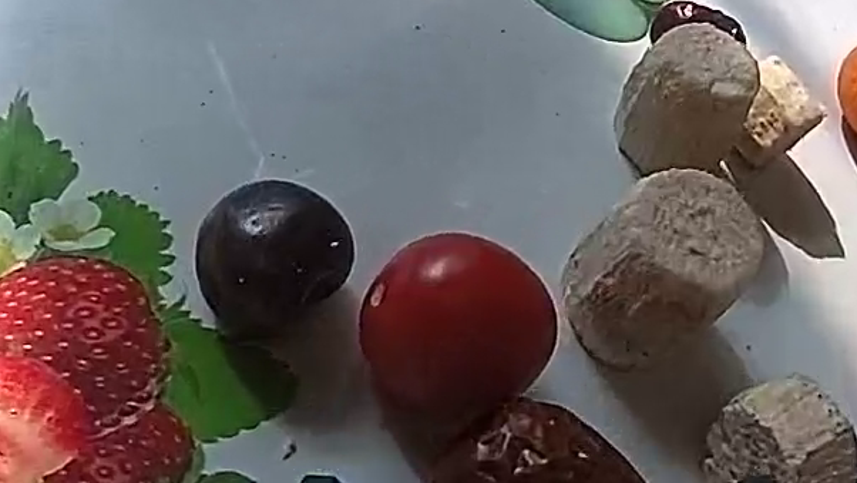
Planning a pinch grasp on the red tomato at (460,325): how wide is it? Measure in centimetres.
3.1 cm
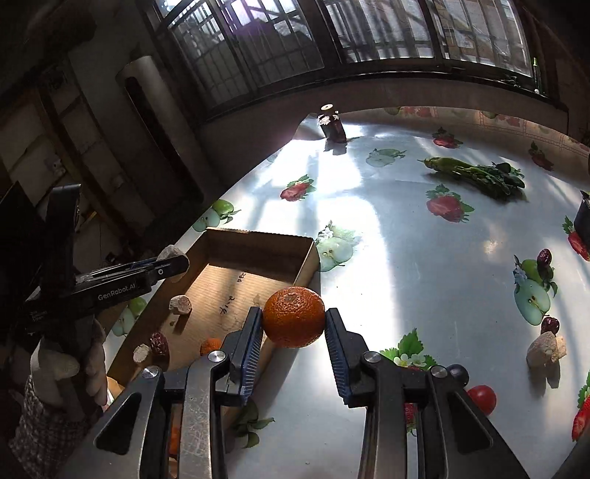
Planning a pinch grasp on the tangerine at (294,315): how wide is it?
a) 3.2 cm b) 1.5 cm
a
